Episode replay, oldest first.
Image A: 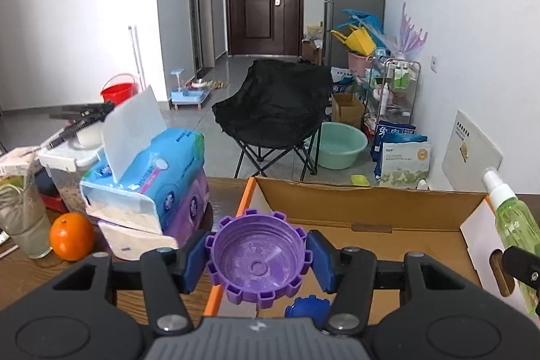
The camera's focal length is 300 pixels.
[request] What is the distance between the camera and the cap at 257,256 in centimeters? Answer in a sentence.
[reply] The estimated depth of the cap at 257,256 from the camera is 14.7 cm.
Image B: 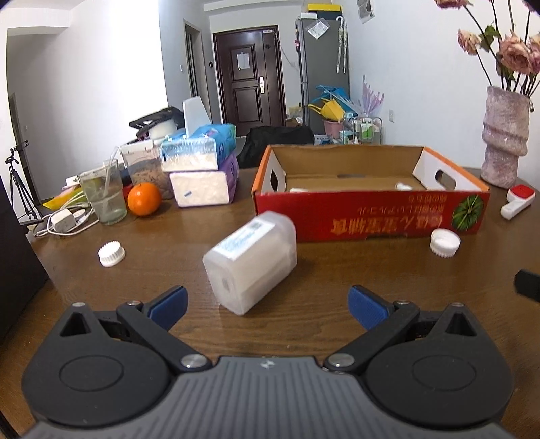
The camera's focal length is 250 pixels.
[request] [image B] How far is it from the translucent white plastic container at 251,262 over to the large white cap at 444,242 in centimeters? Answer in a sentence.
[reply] A straight line from the translucent white plastic container at 251,262 to the large white cap at 444,242 would be 24.0 cm long.
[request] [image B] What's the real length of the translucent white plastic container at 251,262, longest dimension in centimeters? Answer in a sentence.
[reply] In the real world, the longest dimension of the translucent white plastic container at 251,262 is about 10.0 cm.
